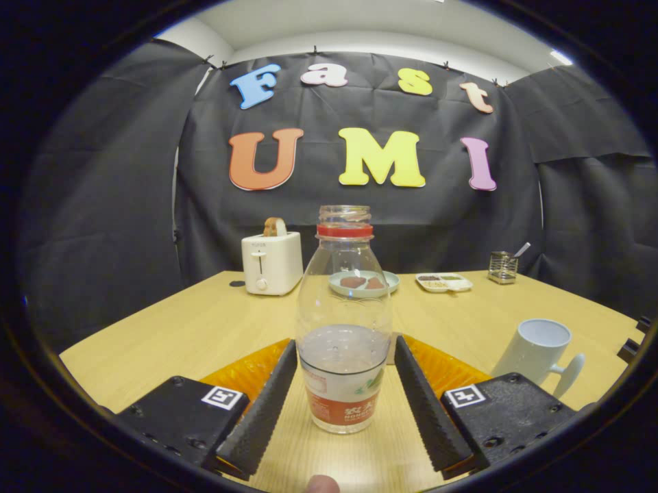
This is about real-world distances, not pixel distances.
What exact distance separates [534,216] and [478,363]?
1109mm

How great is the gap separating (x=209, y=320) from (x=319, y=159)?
0.741 m

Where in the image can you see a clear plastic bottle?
[344,322]

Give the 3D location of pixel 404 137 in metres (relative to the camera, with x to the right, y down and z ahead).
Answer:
(0.315, -0.546, 0.822)

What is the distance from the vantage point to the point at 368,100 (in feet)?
2.722

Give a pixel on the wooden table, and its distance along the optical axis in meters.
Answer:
(173, 336), 0.309 meters

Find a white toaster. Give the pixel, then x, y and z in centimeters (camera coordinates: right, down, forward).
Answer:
(272, 261), at (-13.7, 4.2, 52.9)

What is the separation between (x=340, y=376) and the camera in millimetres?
109

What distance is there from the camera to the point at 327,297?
114 millimetres

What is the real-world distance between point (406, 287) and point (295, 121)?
87.6 centimetres

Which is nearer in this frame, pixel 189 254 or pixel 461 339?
pixel 461 339

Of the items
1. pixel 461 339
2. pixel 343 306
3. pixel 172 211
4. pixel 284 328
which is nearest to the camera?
pixel 343 306

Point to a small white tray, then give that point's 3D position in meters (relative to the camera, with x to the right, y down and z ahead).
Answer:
(444, 281), at (0.334, 0.115, 0.583)

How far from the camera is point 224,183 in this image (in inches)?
32.52

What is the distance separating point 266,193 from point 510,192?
3.709ft

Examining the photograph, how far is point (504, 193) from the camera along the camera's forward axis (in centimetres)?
80.9

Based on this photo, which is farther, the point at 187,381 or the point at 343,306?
the point at 343,306

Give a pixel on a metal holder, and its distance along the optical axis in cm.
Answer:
(502, 268), 55.7 cm

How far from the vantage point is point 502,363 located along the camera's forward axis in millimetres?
157

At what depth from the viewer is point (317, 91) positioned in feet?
2.720

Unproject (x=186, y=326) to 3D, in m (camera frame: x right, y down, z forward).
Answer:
(-0.287, 0.177, 0.355)

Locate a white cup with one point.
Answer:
(536, 348)

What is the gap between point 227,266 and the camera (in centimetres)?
86.8
